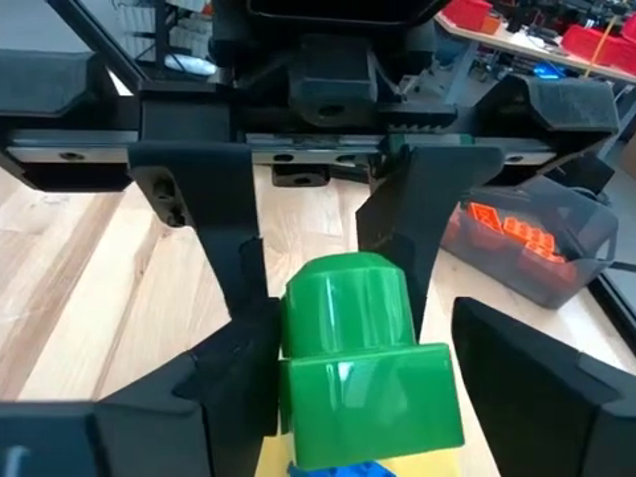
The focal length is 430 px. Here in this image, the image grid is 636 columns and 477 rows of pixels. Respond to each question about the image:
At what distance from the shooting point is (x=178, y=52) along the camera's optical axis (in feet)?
8.09

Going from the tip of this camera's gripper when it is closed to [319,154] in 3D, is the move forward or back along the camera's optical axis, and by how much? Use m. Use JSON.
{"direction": "forward", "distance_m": 0.020}

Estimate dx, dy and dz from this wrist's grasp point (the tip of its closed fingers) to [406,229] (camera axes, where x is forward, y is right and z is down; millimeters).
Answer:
(11, 13, -22)

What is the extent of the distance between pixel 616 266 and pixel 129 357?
2.45 metres

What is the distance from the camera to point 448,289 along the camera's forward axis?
440 mm

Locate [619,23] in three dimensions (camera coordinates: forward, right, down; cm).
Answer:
(224.0, 160.0, -114.4)

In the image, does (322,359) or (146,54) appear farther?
(146,54)

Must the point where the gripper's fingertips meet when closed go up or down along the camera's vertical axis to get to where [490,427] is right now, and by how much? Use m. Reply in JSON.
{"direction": "down", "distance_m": 0.019}

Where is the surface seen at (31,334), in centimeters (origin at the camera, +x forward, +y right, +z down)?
(30.1, -20.2, 6.8)

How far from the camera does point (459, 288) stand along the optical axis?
17.52 inches

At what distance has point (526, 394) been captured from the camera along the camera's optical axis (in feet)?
0.24

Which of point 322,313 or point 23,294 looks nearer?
point 322,313

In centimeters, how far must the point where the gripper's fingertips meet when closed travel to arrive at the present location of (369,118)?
5.4

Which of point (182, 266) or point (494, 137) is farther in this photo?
point (182, 266)

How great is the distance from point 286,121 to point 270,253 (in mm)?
305

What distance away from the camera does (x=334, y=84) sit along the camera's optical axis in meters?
0.11

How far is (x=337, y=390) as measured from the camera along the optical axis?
0.257 ft

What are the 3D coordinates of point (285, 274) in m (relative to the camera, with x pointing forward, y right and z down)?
(0.402, -0.030, 0.034)

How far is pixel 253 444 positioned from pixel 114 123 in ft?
0.29

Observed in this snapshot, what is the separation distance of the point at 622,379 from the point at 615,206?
320.4cm

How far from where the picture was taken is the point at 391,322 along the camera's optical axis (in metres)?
0.09

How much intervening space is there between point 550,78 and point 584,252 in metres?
0.43

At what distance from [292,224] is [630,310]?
1.240ft

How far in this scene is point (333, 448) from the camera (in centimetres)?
7.6

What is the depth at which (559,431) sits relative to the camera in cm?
6.4

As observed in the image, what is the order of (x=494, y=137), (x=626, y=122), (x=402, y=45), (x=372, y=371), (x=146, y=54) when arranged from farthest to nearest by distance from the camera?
1. (x=626, y=122)
2. (x=146, y=54)
3. (x=494, y=137)
4. (x=402, y=45)
5. (x=372, y=371)

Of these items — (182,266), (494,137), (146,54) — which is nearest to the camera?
(494,137)
